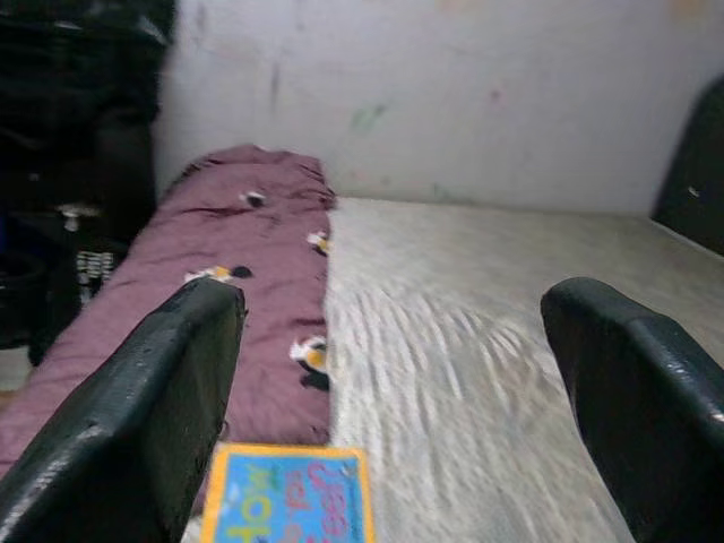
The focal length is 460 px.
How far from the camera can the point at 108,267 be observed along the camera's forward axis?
118.6cm

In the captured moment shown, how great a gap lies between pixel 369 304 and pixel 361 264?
0.612 feet

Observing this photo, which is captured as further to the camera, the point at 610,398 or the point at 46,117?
the point at 46,117

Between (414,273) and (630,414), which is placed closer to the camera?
(630,414)

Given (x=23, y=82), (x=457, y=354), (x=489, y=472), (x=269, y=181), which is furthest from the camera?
(x=269, y=181)

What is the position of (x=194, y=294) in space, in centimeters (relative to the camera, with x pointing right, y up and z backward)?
(-3.1, -0.5, -8.6)

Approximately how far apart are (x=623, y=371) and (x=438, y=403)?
2.088 ft

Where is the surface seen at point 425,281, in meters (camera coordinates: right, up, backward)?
(0.140, -0.033, -1.037)

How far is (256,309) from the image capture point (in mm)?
828

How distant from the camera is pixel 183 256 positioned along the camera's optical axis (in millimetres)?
977

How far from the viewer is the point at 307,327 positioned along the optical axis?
2.589ft

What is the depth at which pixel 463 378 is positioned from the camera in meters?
0.738

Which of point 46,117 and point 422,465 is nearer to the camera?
point 422,465

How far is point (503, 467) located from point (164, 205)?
101.3 centimetres

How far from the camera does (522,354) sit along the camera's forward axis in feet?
2.678

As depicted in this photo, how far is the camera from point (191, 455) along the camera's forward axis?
7.5 cm

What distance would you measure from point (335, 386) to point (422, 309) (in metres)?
0.297

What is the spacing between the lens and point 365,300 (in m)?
0.932

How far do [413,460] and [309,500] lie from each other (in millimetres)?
146

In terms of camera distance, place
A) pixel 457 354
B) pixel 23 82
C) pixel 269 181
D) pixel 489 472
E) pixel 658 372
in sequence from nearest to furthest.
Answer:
pixel 658 372 → pixel 489 472 → pixel 457 354 → pixel 23 82 → pixel 269 181

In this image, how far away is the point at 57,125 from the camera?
3.365 feet

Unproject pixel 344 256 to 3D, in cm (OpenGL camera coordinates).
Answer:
(-4.5, 2.4, -111.1)

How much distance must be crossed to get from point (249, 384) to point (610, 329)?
61.9 cm
